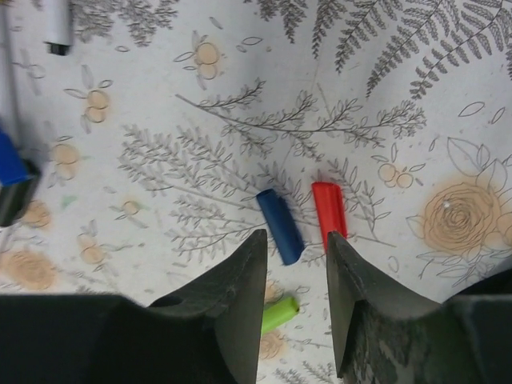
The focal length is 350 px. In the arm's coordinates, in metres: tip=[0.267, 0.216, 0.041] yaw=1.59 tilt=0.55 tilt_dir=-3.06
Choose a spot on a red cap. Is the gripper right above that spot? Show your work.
Red cap: at (326, 192)
Where the gripper would land: (300, 204)
Gap right in the picture ≈ 0.014 m
Gap up in the picture ≈ 0.010 m
Picture right, in the arm's axes = (cos(yaw), sin(yaw)) = (cos(1.59), sin(1.59)) = (-0.019, 1.000)
Picture up, in the arm's axes = (-sin(yaw), cos(yaw)) = (-1.000, -0.019)
Move = gap right · picture right + gap up · picture up = 0.014 · (-0.019, 1.000) + 0.010 · (-1.000, -0.019) = (-0.010, 0.014) m
Target = tip + move = (0.267, 0.216) + (-0.010, 0.014) = (0.257, 0.230) m
Distance to move = √((-0.010)² + 0.014²) = 0.017 m
Lined up (within 0.02 m)? 0.017 < 0.02, so yes
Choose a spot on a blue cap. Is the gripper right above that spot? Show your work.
Blue cap: at (282, 226)
Where the gripper would land: (300, 204)
Gap right in the picture ≈ -0.009 m
Gap up in the picture ≈ -0.009 m
Picture right, in the arm's axes = (cos(yaw), sin(yaw)) = (cos(1.59), sin(1.59)) = (-0.019, 1.000)
Picture up, in the arm's axes = (-sin(yaw), cos(yaw)) = (-1.000, -0.019)
Move = gap right · picture right + gap up · picture up = -0.009 · (-0.019, 1.000) + (-0.009) · (-1.000, -0.019) = (0.009, -0.009) m
Target = tip + move = (0.267, 0.216) + (0.009, -0.009) = (0.276, 0.207) m
Distance to move = √(0.009² + (-0.009)²) = 0.013 m
Lined up (within 0.02 m)? 0.013 < 0.02, so yes
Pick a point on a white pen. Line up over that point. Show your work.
White pen: at (58, 28)
Where the gripper would land: (300, 204)
Gap right in the picture ≈ -0.107 m
Gap up in the picture ≈ 0.086 m
Picture right, in the arm's axes = (cos(yaw), sin(yaw)) = (cos(1.59), sin(1.59)) = (-0.019, 1.000)
Picture up, in the arm's axes = (-sin(yaw), cos(yaw)) = (-1.000, -0.019)
Move = gap right · picture right + gap up · picture up = -0.107 · (-0.019, 1.000) + 0.086 · (-1.000, -0.019) = (-0.084, -0.109) m
Target = tip + move = (0.267, 0.216) + (-0.084, -0.109) = (0.183, 0.107) m
Distance to move = √((-0.084)² + (-0.109)²) = 0.138 m
Lined up to begin with (within 0.02 m)? 0.138 ≥ 0.02, so no
